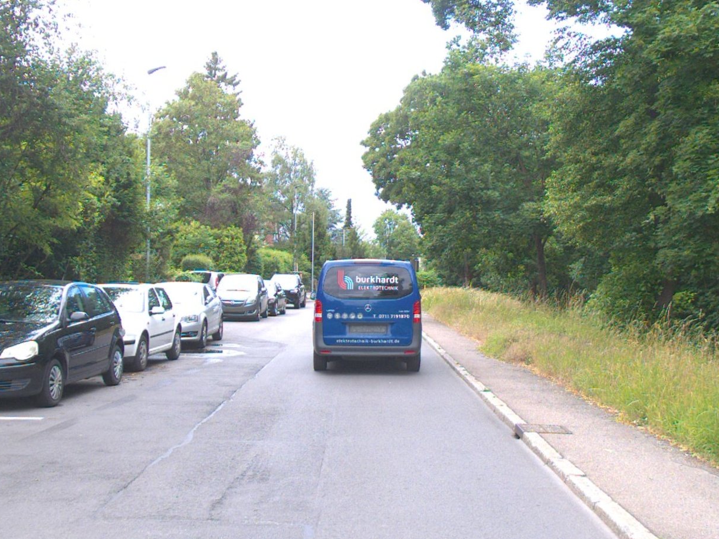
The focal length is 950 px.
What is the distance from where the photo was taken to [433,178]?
116 feet

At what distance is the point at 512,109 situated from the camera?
38.9 metres

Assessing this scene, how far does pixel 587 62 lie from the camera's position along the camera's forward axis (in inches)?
808

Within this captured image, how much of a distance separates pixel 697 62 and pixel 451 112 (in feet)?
61.2

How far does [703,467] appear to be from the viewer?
25.4 feet

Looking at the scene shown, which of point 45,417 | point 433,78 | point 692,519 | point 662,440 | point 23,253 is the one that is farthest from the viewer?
point 433,78

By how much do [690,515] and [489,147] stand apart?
3089 cm

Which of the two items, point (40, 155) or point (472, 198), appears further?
point (472, 198)

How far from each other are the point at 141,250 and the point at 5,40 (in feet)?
56.8

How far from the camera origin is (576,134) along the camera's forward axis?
67.7ft

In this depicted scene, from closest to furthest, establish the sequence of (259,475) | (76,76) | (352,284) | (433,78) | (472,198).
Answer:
(259,475) → (352,284) → (76,76) → (472,198) → (433,78)

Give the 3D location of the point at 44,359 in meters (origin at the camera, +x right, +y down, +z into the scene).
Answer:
(-3.62, 0.99, 11.05)

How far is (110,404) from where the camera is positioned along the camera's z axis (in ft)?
37.7

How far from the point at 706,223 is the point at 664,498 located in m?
10.9

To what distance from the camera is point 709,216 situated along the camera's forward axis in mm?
16444

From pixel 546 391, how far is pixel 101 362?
6.07 meters

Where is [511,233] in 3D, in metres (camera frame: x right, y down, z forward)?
(5.53, -1.26, 34.59)

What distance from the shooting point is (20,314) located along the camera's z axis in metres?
13.4

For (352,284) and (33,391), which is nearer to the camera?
(33,391)

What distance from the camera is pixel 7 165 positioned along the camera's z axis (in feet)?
58.4

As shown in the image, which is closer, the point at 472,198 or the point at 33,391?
the point at 33,391

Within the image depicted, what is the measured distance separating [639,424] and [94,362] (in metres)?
7.12

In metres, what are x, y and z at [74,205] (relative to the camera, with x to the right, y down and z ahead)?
(-5.98, -1.29, 20.22)
